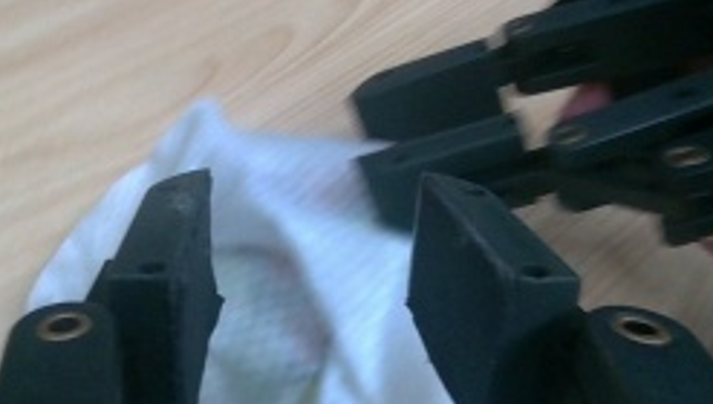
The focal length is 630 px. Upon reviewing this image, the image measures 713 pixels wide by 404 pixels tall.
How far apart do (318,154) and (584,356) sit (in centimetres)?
10.7

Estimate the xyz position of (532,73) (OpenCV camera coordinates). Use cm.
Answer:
(4.8, -3.6, 18.4)

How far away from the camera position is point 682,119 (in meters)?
0.14

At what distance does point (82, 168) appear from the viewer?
21.9 cm

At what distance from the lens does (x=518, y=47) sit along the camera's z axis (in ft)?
0.58

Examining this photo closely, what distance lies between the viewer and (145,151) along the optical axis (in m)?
0.23

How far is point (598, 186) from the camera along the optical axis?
14.3 centimetres

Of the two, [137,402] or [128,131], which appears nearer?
[137,402]

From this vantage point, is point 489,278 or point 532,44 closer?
point 489,278

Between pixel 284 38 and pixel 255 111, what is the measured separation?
0.158 ft

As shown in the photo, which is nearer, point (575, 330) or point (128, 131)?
point (575, 330)

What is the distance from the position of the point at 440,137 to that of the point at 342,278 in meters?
0.04

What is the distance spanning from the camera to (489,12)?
0.34 metres

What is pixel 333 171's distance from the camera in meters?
0.17

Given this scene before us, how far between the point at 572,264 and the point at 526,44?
0.350 feet

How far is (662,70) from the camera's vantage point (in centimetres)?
18.2

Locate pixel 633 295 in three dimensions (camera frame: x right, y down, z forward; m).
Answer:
(0.102, 0.035, 0.252)
